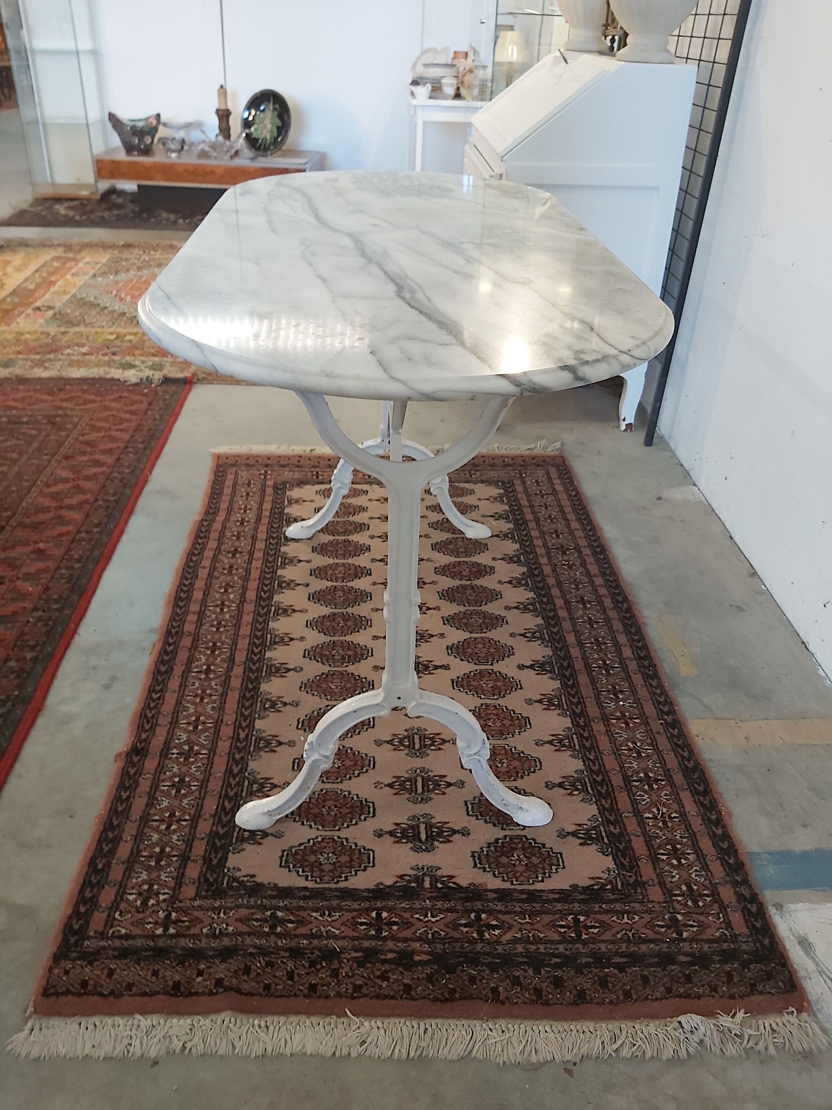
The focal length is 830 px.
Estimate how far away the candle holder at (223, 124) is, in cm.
487.5
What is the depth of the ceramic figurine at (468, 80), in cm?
451.6
